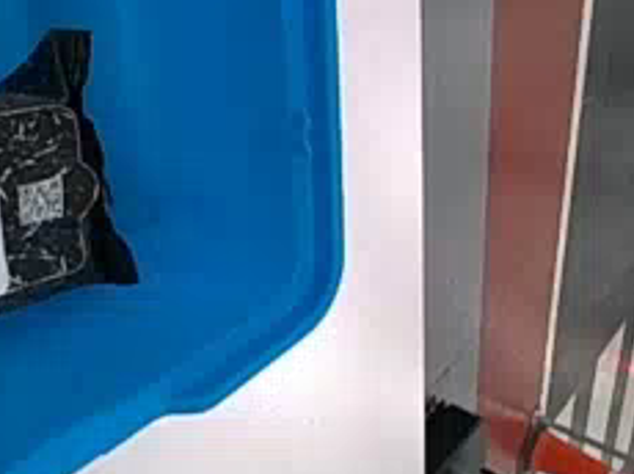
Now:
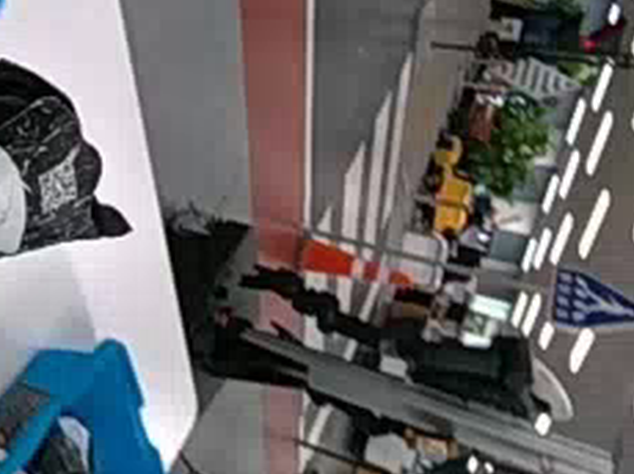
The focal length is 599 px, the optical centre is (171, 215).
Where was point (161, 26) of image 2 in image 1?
hidden
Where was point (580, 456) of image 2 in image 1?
out of view
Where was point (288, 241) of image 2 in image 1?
[516, 430]
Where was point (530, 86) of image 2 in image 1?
out of view
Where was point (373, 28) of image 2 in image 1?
out of view
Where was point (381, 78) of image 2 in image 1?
out of view
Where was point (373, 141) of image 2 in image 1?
out of view
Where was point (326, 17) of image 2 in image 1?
[590, 177]
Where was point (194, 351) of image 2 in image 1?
out of view
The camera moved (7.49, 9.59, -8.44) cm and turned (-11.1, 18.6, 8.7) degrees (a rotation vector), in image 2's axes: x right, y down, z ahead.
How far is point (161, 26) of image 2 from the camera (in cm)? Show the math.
Same point in image 1: hidden, so can't triangulate
Depth by eye: about 203.9 cm
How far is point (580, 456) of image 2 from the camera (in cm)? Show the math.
Same point in image 1: out of view, so can't triangulate
Depth by eye: about 166.3 cm
